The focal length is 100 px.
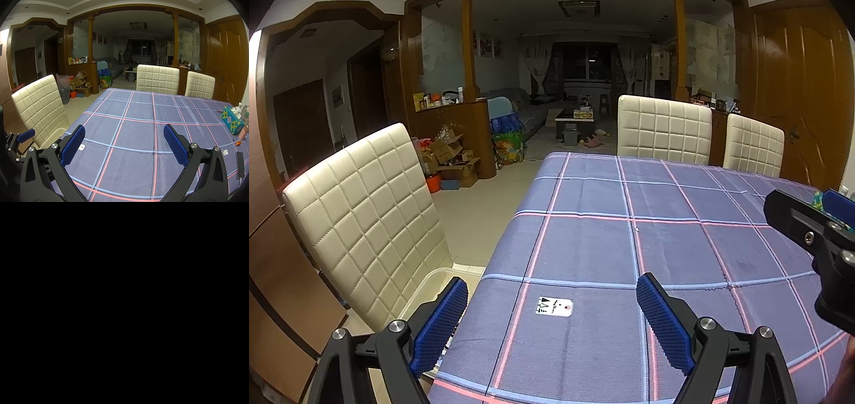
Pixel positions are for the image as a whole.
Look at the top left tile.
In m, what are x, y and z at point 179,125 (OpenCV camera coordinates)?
(0.259, 0.121, 0.391)

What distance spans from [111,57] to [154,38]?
9.266 feet

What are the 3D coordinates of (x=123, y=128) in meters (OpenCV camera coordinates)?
(-0.003, 0.120, 0.385)

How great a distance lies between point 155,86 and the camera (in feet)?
2.682

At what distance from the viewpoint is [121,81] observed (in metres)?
3.547

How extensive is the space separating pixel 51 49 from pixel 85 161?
12.728 feet

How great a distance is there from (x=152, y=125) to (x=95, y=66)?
90.10 inches

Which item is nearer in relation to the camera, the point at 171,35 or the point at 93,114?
the point at 93,114

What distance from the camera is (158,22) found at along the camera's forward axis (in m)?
2.515

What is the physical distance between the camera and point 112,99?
620 millimetres

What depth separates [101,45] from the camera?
4.008 m

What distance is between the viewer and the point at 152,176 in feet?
0.644

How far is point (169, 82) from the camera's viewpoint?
2.571 feet

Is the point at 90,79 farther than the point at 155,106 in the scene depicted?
Yes

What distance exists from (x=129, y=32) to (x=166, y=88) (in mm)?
5169

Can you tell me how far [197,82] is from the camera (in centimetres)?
73.3

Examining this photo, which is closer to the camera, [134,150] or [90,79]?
[134,150]
